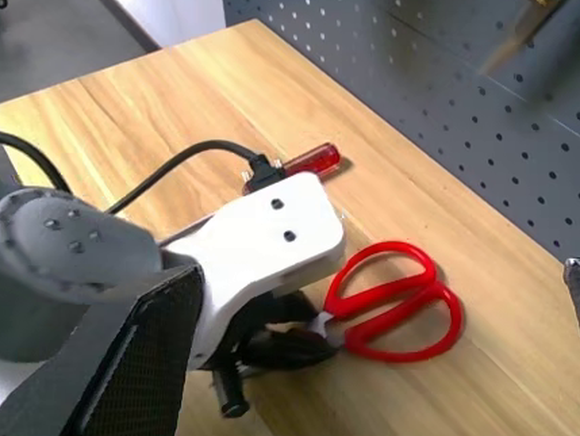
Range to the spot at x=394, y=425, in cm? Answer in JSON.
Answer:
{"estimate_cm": 30.0}
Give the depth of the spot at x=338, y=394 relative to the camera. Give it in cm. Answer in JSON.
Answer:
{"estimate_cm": 31.5}
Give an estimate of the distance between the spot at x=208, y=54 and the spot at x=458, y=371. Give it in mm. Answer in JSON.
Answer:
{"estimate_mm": 414}
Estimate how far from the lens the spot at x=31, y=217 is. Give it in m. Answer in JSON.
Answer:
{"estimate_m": 0.191}
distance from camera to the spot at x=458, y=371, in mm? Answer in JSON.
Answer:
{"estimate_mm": 322}
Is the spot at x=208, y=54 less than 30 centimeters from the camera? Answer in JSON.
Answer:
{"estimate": false}
